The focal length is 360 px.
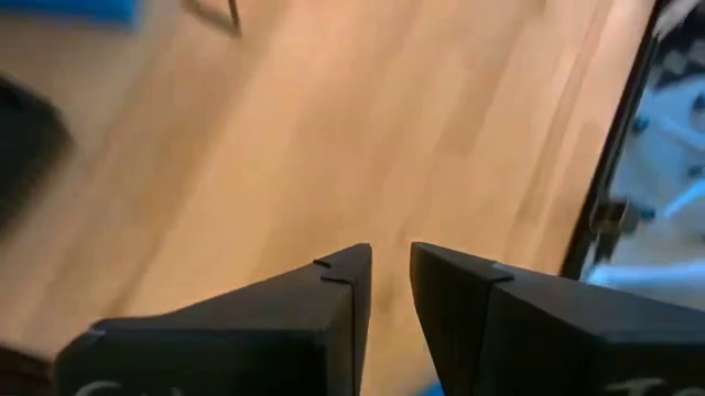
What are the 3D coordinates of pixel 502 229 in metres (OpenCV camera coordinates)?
(0.209, 0.040, 0.503)

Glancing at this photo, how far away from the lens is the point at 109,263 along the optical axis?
0.37 metres

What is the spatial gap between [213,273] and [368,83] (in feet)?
0.99

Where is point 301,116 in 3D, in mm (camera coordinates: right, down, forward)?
(-66, -104, 437)

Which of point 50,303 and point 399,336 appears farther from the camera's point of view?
point 399,336

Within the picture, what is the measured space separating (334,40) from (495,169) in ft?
0.93

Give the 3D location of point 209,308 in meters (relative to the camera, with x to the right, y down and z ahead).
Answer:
(-0.020, 0.015, 0.048)

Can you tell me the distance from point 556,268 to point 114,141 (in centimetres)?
59.9

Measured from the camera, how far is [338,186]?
0.44 m

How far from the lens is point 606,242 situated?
1.587 ft

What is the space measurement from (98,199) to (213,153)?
0.12 m

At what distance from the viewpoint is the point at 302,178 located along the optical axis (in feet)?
1.41

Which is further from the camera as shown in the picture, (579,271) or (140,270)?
(579,271)

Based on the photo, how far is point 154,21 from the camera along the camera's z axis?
15.75 inches

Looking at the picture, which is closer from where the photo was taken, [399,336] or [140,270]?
[140,270]

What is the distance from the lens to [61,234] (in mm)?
358

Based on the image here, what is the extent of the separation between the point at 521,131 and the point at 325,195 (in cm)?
30.9

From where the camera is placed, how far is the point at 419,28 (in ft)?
1.61

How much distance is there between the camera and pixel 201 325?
1.59 inches

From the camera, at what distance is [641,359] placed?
0.131ft

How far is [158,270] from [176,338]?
1.302 ft
